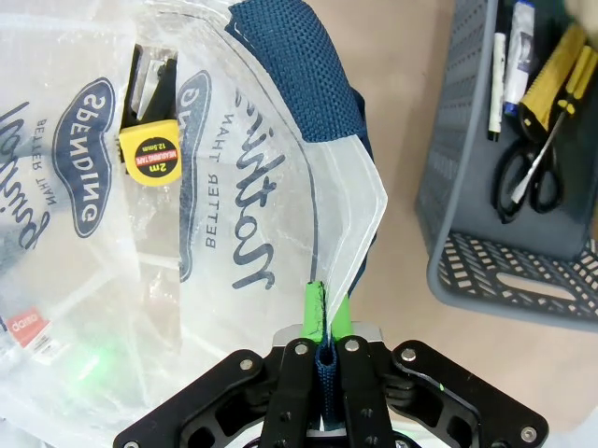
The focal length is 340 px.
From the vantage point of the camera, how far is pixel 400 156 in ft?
0.960

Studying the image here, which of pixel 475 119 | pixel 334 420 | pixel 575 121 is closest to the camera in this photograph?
pixel 334 420

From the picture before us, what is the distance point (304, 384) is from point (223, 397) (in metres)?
0.023

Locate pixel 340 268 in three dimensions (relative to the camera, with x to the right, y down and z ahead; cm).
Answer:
(1.8, 1.3, 12.9)

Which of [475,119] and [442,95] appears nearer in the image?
[475,119]

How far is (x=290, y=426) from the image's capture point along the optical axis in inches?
2.87

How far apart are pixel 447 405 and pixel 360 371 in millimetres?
27

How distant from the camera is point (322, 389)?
10.1 centimetres

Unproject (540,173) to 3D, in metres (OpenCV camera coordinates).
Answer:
(0.227, -0.056, 0.253)

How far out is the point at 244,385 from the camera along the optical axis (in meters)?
0.093

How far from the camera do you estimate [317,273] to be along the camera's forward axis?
13.9 cm

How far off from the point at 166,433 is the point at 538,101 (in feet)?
1.087

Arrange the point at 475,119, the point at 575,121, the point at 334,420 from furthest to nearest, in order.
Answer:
the point at 575,121 → the point at 475,119 → the point at 334,420

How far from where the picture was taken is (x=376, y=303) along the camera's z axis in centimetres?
33.8

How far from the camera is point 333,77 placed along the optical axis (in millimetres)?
122

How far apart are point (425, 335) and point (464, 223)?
127 mm

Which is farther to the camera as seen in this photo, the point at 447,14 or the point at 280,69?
the point at 447,14

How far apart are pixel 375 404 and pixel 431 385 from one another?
0.065 ft

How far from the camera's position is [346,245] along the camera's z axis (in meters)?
0.130

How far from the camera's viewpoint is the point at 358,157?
0.412 feet

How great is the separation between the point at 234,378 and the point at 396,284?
0.859 ft

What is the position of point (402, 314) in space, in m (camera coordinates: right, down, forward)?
(0.112, 0.083, 0.334)

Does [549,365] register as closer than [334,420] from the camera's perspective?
No
